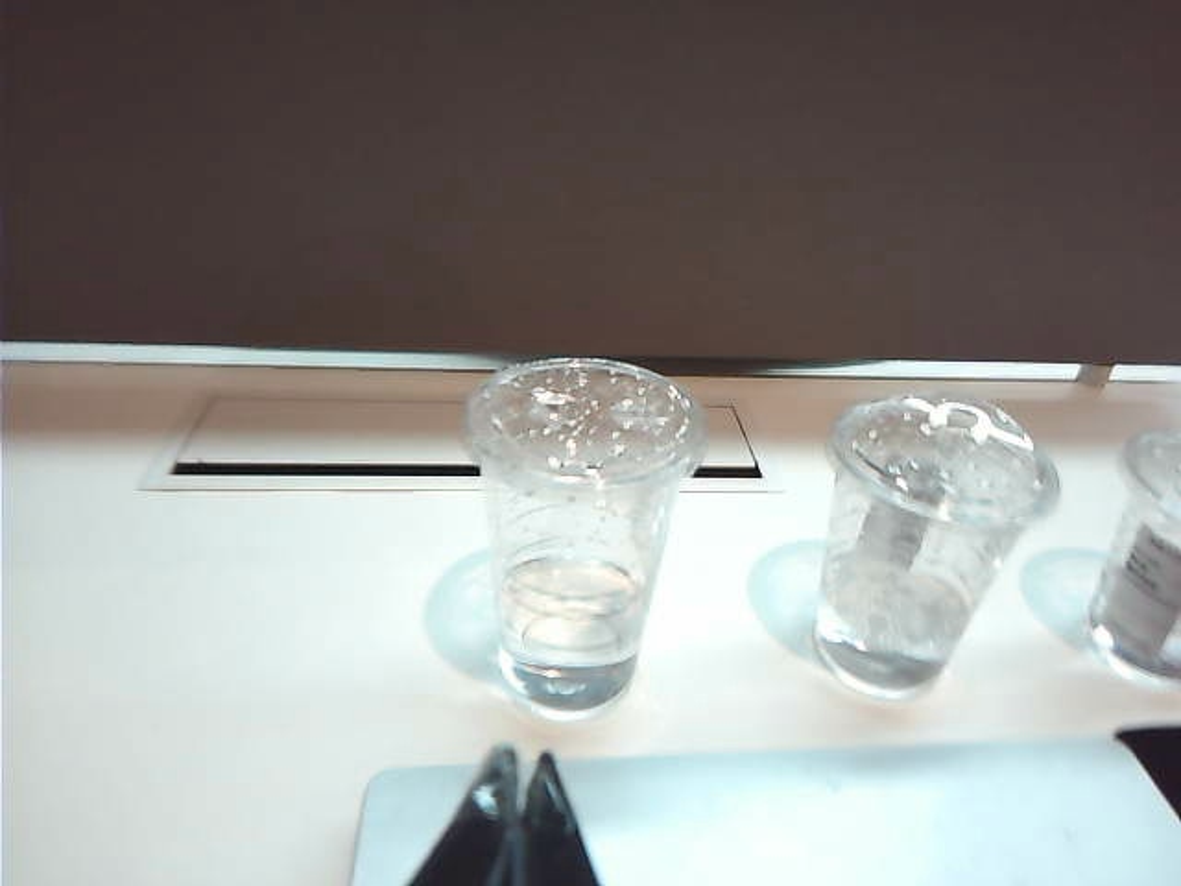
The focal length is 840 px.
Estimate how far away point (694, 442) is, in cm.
33.0
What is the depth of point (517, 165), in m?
0.56
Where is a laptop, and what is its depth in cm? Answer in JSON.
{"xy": [775, 824], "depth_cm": 32.8}
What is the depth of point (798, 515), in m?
0.53
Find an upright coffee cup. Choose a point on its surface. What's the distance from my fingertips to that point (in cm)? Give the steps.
Where the fingertips would meet: at (524, 781), depth ≈ 9.5 cm
Upright coffee cup: at (578, 538), depth ≈ 32.1 cm
Forward = object depth − fingertip depth = 32.1 − 9.5 = 22.6 cm
Right of the fingertips ≈ -0.1 cm
Down from the fingertips ≈ -0.2 cm
Straight-line distance = √(forward² + right² + down²) = √(22.6² + (-0.1)² + (-0.2)²) = 22.6 cm
